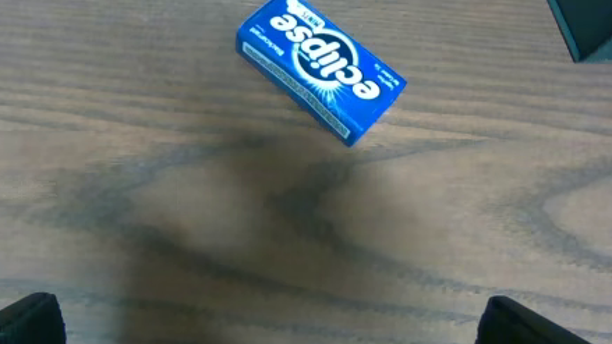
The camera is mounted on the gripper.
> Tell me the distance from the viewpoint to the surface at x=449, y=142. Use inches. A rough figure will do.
9
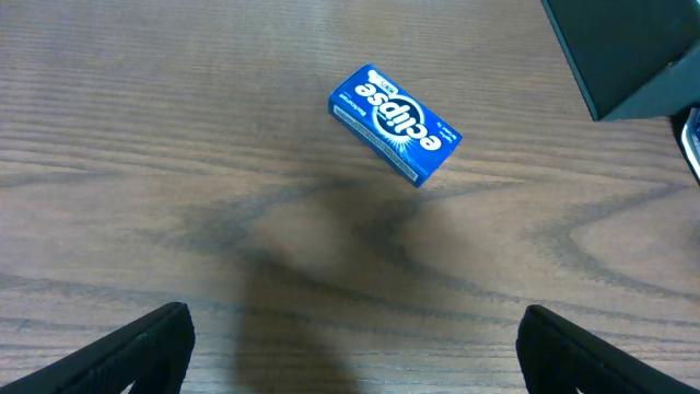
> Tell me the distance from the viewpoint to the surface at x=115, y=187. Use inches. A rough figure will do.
8
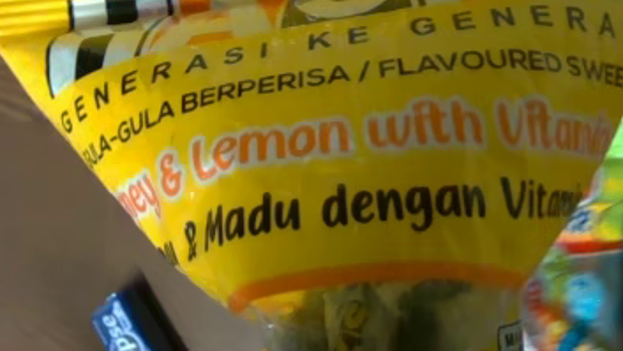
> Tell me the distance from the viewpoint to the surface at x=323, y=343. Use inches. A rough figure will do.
3
